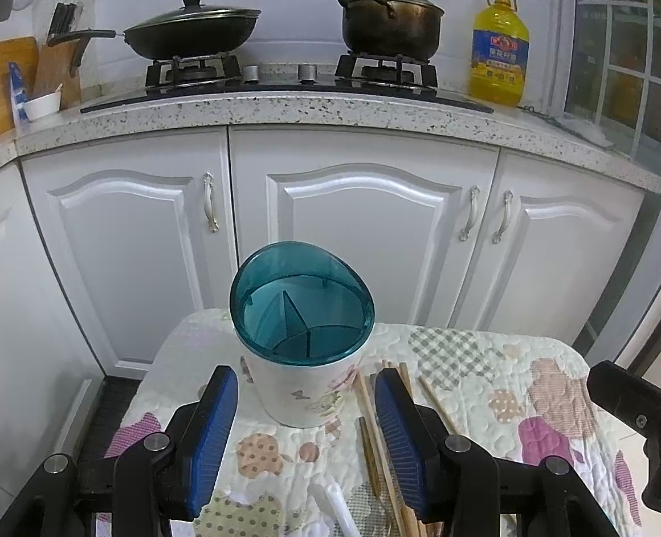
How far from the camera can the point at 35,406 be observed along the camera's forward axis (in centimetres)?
51.4

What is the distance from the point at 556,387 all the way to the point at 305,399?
332 millimetres

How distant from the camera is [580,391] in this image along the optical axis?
0.358 metres

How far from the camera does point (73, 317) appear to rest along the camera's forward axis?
2.296 feet

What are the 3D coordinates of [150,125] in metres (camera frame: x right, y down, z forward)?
(-0.268, -0.223, 0.454)

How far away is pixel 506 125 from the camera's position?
18.61 inches

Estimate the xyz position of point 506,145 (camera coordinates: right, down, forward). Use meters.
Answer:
(0.285, -0.201, 0.493)

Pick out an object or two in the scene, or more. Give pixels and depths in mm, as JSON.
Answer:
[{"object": "small quilted table", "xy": [508, 377], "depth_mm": 384}, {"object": "utensil holder", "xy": [301, 332], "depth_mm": 322}]

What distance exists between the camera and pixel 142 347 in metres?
0.768

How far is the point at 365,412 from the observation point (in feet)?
1.115

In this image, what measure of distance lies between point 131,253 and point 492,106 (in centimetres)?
86.6

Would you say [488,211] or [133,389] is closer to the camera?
[488,211]

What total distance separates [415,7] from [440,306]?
24.85 inches

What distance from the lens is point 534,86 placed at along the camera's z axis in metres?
0.930

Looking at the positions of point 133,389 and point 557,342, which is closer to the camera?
point 557,342

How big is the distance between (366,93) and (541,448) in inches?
21.81

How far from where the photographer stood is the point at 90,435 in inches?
27.10

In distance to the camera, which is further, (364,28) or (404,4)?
(364,28)
